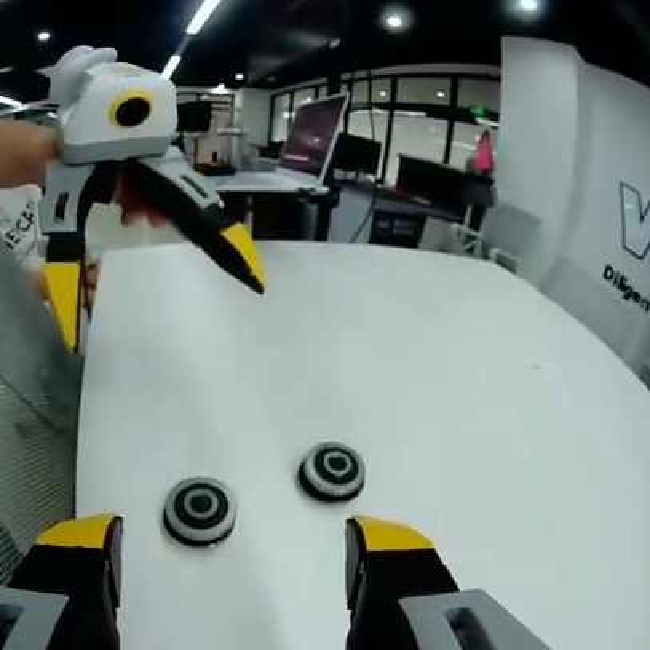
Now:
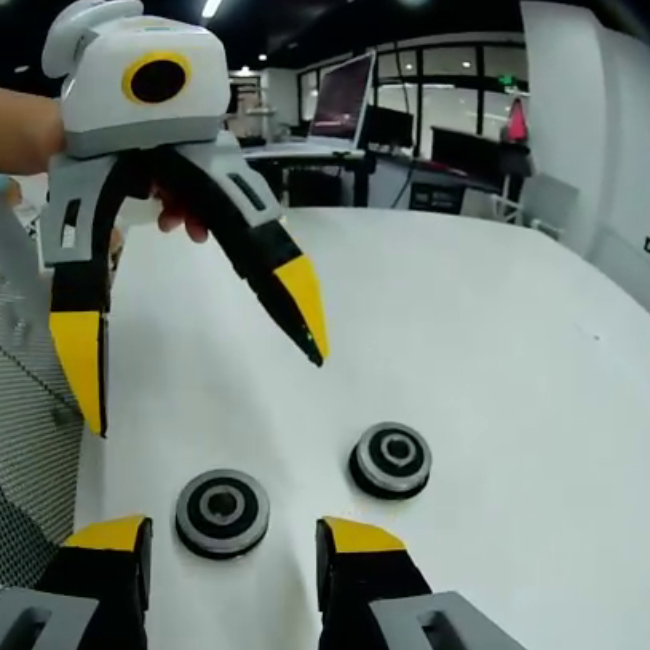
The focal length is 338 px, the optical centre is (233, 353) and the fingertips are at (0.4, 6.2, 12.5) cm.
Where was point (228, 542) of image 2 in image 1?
[206, 532]
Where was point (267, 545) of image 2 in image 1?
[236, 535]
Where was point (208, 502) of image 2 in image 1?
[190, 501]
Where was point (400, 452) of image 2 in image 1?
[338, 465]
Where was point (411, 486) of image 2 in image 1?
[348, 491]
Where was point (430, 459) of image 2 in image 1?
[364, 471]
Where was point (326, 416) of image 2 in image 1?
[280, 433]
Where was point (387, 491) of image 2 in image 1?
[328, 495]
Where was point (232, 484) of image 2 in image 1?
[208, 488]
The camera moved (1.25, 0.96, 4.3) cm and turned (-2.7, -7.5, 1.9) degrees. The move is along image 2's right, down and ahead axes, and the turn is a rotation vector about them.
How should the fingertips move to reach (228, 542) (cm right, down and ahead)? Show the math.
Match in image 1: (206, 532)
Lens distortion: large, but it has little effect on this depth
Without the rotation = (206, 532) rotated by (2.7, 7.5, -1.9) degrees = (256, 512)
Shift in y = 512 - 542 = -30 px
Pixels from centre = 512 - 353 = 159 px
Depth = (focal length × move down - pixels from centre × move ahead) / shift = (338 × 0.96 - 159 × 4.3) / (-30) = (324.48 - 683.7) / (-30) = -359.22 / (-30) = 12.0 cm
Right of the camera ≈ -0.2 cm
Down from the camera ≈ 7.5 cm
From the fingertips = (right, down, depth) - fingertips = (-0.2, 7.5, 12.0) - (0.4, 6.2, 12.5) = (-0.6, 1.3, -0.5) cm
Is that point where the fingertips would close? maybe
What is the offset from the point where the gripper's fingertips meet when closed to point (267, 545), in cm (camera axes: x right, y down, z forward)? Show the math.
Match in image 1: (236, 535)
Lens distortion: large, but it has little effect on this depth
Without the rotation = (236, 535) rotated by (2.7, 7.5, -1.9) degrees = (286, 516)
Shift in y = 516 - 545 = -29 px
Pixels from centre = 516 - 353 = 163 px
Depth = (focal length × move down - pixels from centre × move ahead) / shift = (338 × 0.96 - 163 × 4.3) / (-29) = (324.48 - 700.9) / (-29) = -376.42 / (-29) = 13.0 cm
Right of the camera ≈ 1.5 cm
Down from the camera ≈ 8.4 cm
From the fingertips = (right, down, depth) - fingertips = (1.5, 8.4, 13.0) - (0.4, 6.2, 12.5) = (1.1, 2.2, 0.5) cm
Is that point where the fingertips would close? no
